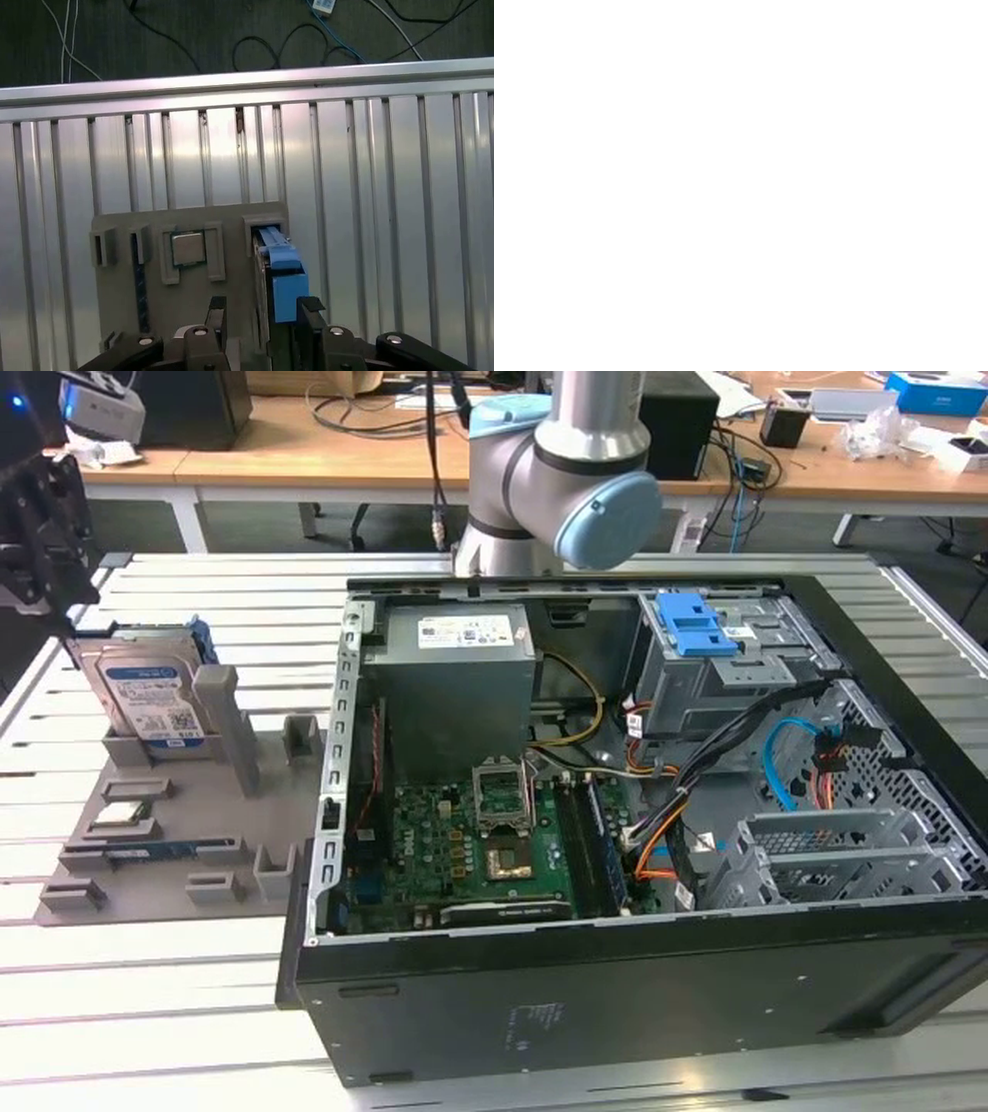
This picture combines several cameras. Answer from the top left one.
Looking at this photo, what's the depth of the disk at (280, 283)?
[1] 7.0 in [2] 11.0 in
1
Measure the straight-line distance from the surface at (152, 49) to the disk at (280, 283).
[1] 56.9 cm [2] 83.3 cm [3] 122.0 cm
3
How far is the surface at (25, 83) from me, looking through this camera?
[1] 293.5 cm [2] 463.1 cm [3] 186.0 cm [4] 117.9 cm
4
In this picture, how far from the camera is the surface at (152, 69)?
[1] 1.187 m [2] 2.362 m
1
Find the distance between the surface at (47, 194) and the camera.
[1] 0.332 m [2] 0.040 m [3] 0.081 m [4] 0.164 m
1
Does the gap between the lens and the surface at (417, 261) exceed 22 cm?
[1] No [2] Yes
2
